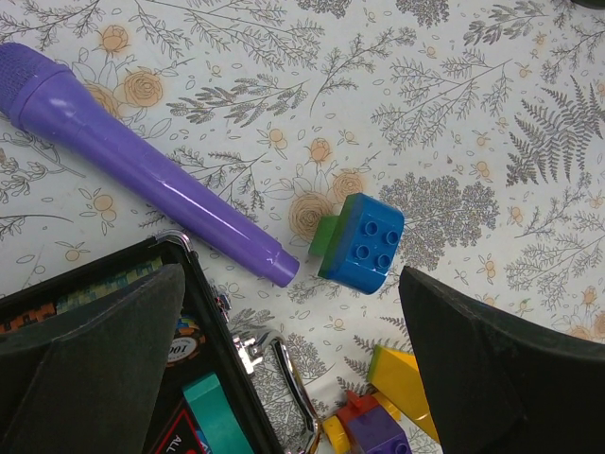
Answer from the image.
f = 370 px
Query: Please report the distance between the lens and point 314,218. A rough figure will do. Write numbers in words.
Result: twelve inches
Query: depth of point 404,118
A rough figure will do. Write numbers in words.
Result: thirteen inches
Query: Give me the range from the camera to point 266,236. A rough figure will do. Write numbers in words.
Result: eleven inches
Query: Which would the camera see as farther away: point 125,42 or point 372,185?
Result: point 372,185
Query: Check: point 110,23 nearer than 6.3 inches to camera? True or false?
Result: false
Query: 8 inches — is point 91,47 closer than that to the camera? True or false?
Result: false
